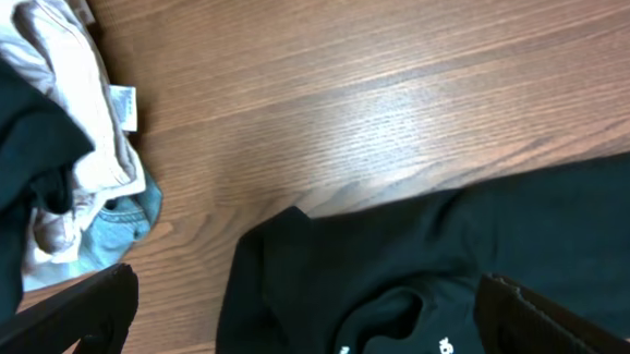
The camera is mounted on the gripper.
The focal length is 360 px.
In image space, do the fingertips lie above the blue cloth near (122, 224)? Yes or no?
no
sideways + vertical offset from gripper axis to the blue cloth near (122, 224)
left 15.6 cm, down 10.8 cm
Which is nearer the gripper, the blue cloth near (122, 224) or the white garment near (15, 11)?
the blue cloth
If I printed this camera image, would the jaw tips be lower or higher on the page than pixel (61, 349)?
higher
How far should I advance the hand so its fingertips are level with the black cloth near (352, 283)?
around 17.8 cm
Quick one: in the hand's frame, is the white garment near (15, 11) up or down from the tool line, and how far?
up 5.6 cm
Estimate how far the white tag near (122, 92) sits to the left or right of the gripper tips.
left 15.5 cm
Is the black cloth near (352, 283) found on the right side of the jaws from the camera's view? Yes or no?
yes
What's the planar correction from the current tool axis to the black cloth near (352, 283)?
right 4.2 cm, down 18.1 cm
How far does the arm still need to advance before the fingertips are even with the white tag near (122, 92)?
around 21.8 cm
